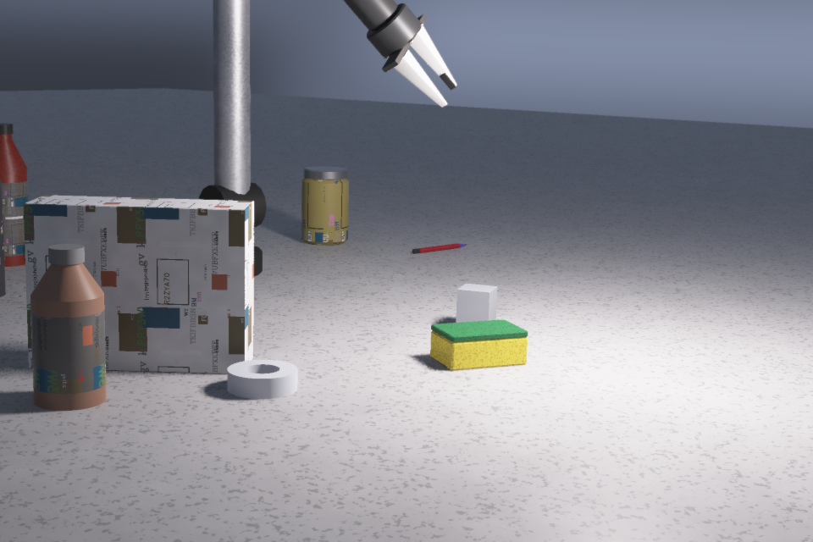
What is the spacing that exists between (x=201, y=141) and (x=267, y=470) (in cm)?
292.7

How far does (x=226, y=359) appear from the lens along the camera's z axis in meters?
1.13

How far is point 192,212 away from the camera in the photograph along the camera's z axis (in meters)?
1.10

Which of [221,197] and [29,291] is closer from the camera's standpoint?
[29,291]

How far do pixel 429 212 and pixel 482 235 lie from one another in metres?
0.29

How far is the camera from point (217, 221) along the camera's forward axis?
43.43 inches

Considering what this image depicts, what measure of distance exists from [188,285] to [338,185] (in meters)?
0.76

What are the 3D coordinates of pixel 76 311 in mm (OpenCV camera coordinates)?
(-279, 34, 994)

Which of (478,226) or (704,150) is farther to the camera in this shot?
(704,150)

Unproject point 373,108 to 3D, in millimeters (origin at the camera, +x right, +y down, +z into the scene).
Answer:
(-164, -817, 5914)

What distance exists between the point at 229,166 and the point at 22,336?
0.42 m

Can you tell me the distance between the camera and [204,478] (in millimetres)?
860

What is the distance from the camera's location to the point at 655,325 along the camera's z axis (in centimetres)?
138.6

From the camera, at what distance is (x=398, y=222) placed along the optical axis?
7.011 ft

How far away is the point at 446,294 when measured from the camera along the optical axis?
1.53 m

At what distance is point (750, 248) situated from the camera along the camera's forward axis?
196.1cm

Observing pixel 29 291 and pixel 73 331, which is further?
pixel 29 291
